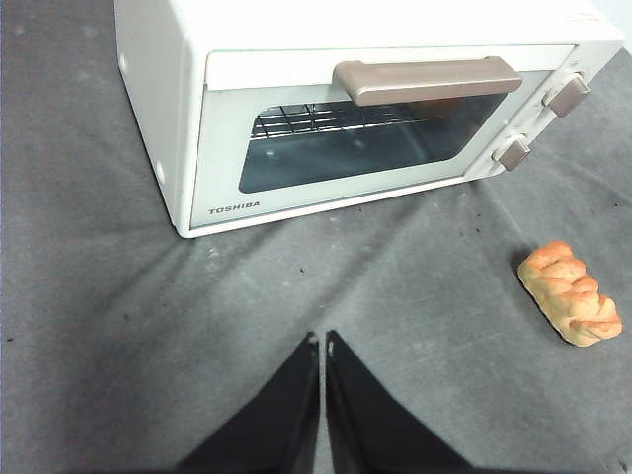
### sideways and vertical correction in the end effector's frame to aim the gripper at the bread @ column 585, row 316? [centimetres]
23.8 centimetres right; 14.0 centimetres down

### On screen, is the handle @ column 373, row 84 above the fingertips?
yes

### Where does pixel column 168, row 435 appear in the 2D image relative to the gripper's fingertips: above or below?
below

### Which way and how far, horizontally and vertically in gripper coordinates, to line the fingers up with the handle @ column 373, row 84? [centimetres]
2.8 centimetres right; 6.4 centimetres up

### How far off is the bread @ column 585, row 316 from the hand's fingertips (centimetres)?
36.9 centimetres

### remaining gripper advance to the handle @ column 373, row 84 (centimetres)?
15.1 centimetres

